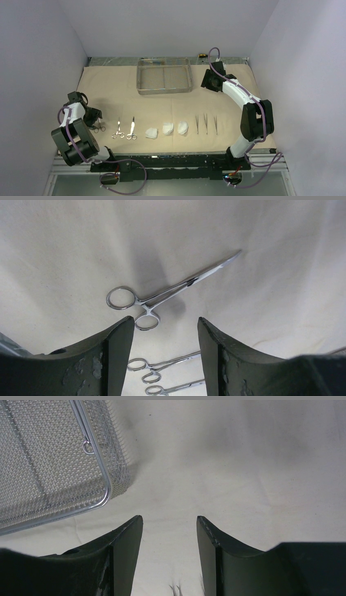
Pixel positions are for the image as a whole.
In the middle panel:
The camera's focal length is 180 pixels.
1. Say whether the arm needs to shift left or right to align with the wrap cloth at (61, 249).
left
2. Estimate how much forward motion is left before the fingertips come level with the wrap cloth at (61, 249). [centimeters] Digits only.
2.6
